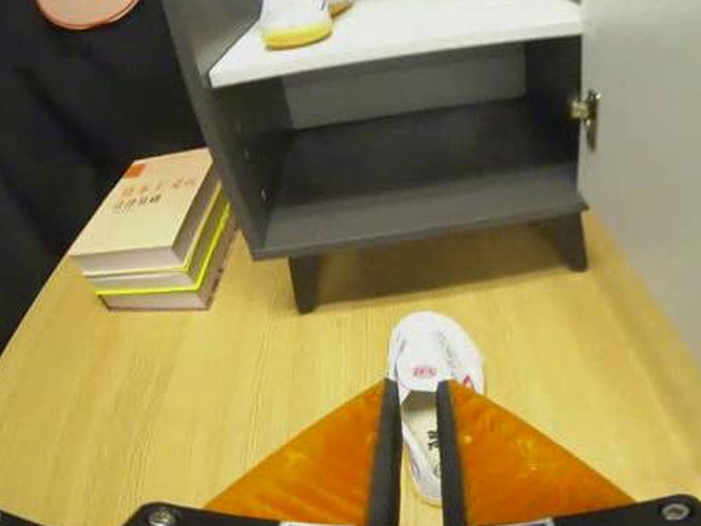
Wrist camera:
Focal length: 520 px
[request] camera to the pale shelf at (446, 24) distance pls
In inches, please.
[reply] roughly 15.2 in
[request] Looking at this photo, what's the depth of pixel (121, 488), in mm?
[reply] roughly 410 mm
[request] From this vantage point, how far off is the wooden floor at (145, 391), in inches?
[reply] roughly 20.1 in
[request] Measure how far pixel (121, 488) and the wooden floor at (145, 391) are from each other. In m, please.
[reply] roughly 0.133 m
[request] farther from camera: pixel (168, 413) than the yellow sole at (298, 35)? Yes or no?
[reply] yes
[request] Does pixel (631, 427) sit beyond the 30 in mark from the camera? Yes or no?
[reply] no
